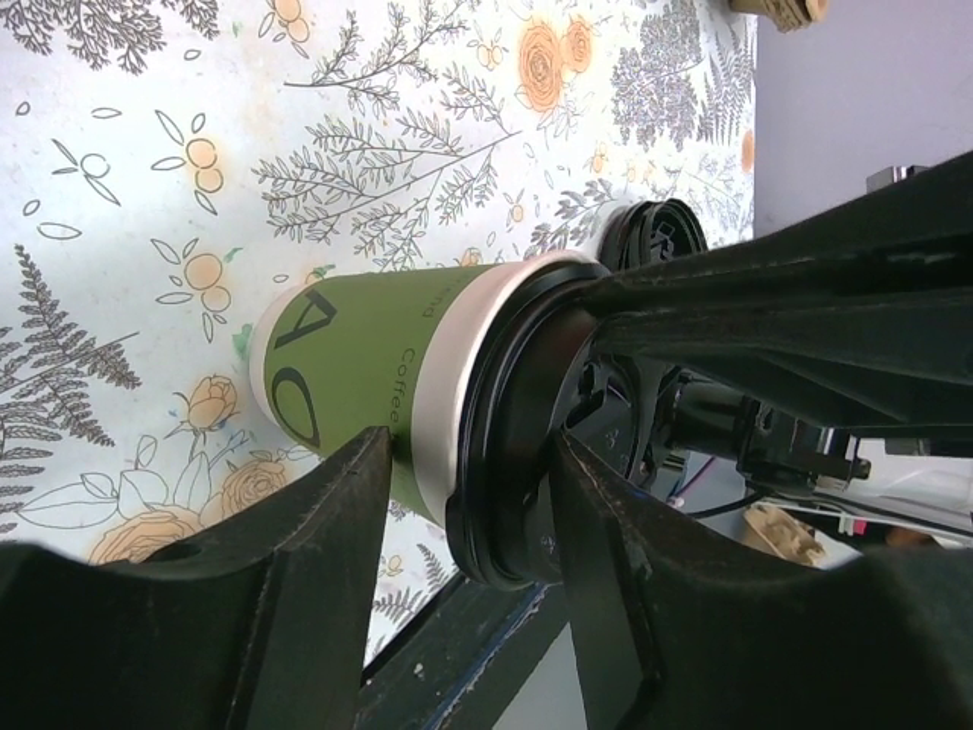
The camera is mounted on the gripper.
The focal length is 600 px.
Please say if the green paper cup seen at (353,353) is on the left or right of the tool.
Left.
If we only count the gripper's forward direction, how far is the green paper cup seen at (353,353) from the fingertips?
Approximately 2.5 centimeters.
